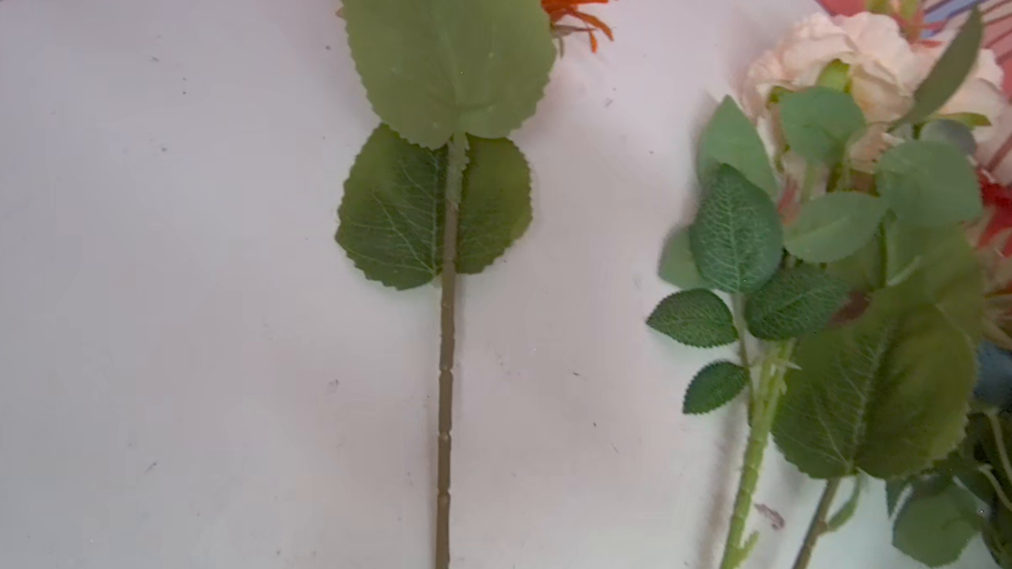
Operator: Planning a pinch grasp: is the big leaf @ x=735, y=236 narrower than the 18 mm finger gap?
Robot: nope
Operator: I want to know how far the large green leaf @ x=451, y=41 is from the camera. (in mm) Number only.
Robot: 179
Operator: which is deeper the thin stem @ x=456, y=142 or the big leaf @ x=735, y=236
Robot: big leaf
Operator: Measure the straight-line distance from the thin stem @ x=456, y=142 to the big leaf @ x=735, y=236. (in mm) Number only.
Robot: 127
